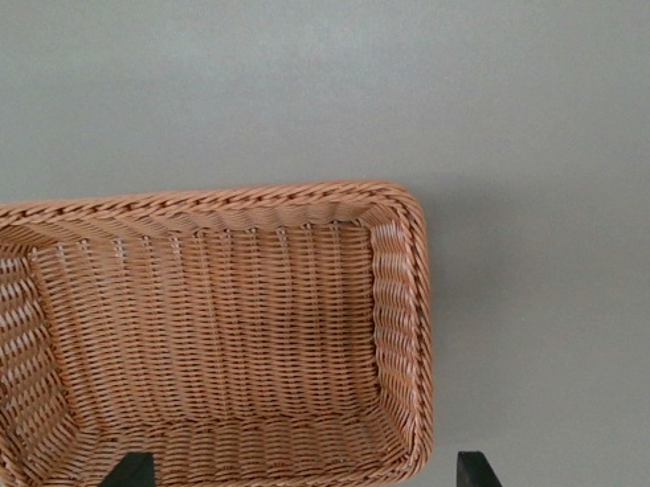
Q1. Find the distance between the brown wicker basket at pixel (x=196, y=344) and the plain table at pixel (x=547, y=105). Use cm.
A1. Roughly 34.0 cm.

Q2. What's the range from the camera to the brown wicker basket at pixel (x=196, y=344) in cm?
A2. Roughly 42.8 cm.

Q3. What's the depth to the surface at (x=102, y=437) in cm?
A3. Roughly 44.1 cm.

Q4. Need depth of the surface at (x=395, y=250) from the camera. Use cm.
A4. Roughly 37.9 cm.

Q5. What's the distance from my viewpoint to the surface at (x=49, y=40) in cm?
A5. Roughly 38.4 cm.

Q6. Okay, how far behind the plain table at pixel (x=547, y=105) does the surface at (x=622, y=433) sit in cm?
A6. Roughly 6.1 cm.

